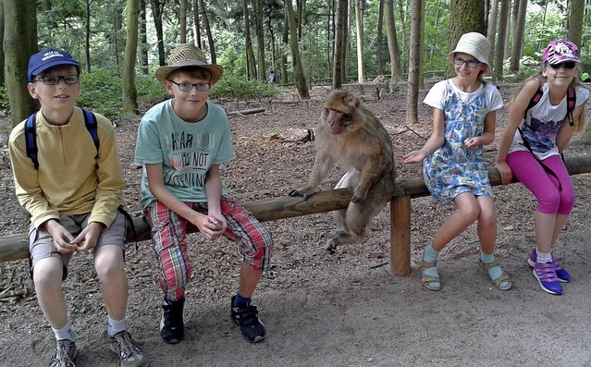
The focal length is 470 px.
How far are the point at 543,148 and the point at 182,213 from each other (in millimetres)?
2715

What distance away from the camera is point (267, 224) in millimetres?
4949

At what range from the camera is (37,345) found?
2850mm

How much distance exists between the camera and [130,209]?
4978mm

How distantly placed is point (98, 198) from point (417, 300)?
2.24 metres

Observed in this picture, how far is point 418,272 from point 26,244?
276cm

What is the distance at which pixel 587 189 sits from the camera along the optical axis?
5.65m

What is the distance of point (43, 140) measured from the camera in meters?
2.57

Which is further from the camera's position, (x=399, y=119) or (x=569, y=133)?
(x=399, y=119)

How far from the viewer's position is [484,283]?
3.59 meters

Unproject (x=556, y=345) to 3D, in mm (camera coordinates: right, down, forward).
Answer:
(1575, 977, 2855)

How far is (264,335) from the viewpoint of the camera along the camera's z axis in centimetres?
294

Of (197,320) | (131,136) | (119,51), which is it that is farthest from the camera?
(119,51)

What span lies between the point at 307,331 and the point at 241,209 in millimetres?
892

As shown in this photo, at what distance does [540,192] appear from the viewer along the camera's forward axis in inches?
134

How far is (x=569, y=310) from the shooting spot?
3.22 metres

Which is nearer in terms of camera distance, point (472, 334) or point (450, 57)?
point (472, 334)

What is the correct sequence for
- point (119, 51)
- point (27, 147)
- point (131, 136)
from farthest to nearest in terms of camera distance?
point (119, 51), point (131, 136), point (27, 147)

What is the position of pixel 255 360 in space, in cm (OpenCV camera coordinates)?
(-23, 103, 275)

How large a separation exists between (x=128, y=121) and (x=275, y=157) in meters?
4.44

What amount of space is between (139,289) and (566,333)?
2929 millimetres

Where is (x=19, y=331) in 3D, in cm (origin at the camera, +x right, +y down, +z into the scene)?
(-174, 94, 299)
